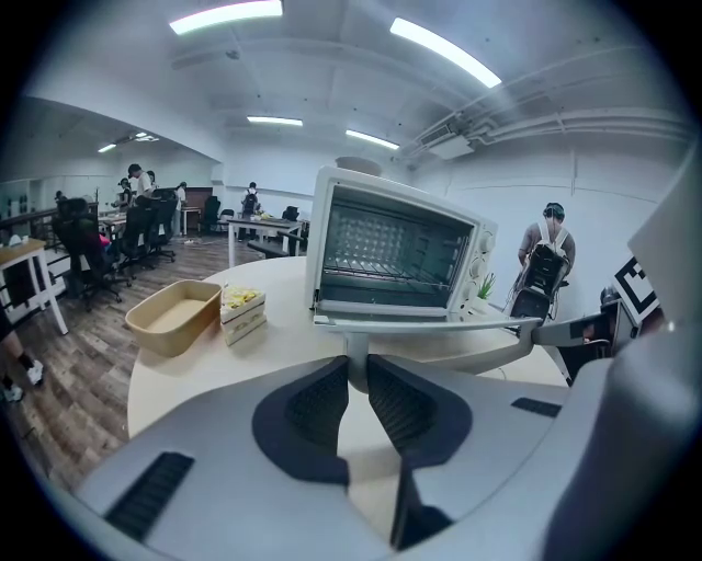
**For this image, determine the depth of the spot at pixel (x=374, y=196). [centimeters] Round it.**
The camera is 27 centimeters from the spot at pixel (x=374, y=196).

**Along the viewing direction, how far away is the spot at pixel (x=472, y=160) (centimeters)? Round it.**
It's about 253 centimeters away.

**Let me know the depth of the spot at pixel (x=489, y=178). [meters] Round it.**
It's 2.19 meters away.

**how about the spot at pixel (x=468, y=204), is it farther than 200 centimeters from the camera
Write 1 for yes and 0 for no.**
1

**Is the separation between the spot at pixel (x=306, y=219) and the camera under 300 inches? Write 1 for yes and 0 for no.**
1

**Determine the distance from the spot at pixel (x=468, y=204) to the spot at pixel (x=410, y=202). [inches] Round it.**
I'd say 137 inches.

